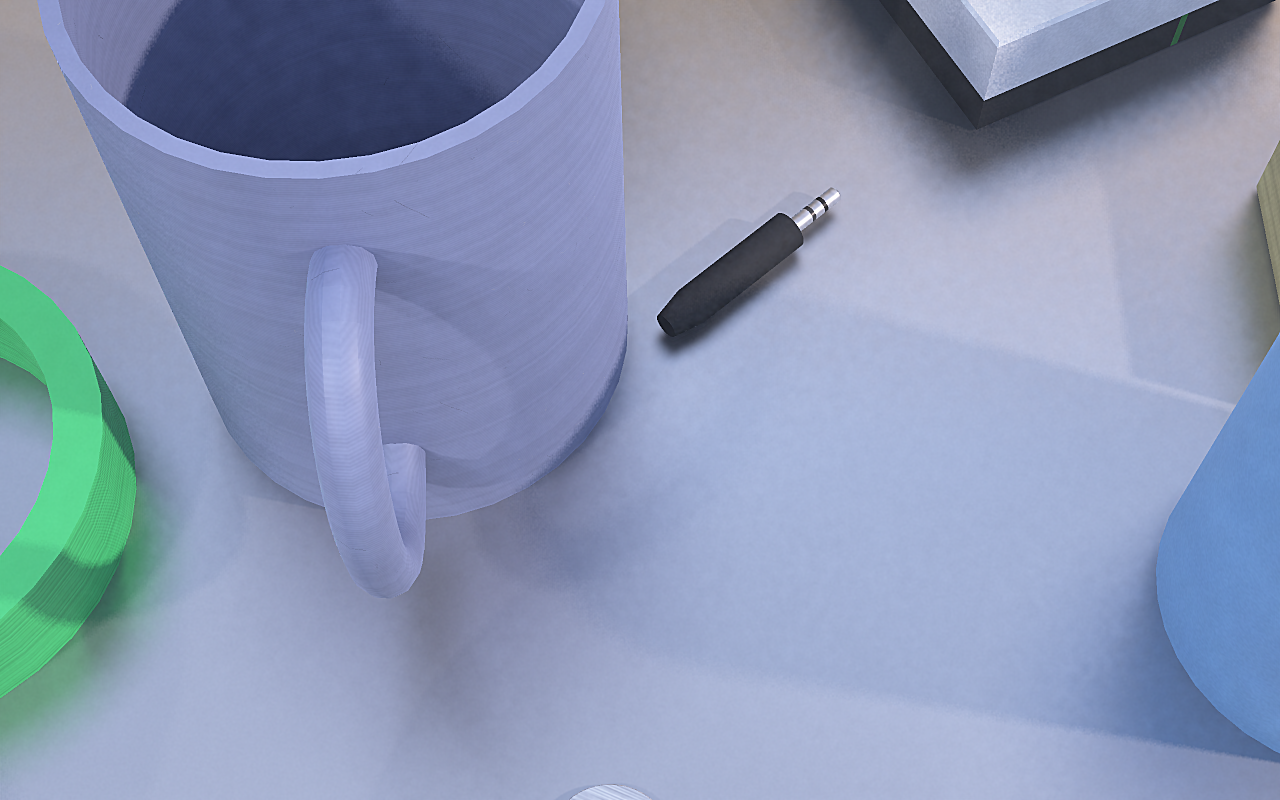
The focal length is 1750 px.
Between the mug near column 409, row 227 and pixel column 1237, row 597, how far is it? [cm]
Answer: 15.2 cm
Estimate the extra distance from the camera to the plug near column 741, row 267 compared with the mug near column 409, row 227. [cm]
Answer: 10.3 cm
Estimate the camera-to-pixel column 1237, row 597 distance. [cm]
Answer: 29.6 cm
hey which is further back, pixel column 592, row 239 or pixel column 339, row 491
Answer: Pixel column 592, row 239
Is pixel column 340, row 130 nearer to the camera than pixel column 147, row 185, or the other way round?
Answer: Pixel column 147, row 185
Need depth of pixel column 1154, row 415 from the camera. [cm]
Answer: 35.2 cm
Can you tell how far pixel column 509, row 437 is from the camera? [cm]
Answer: 32.5 cm
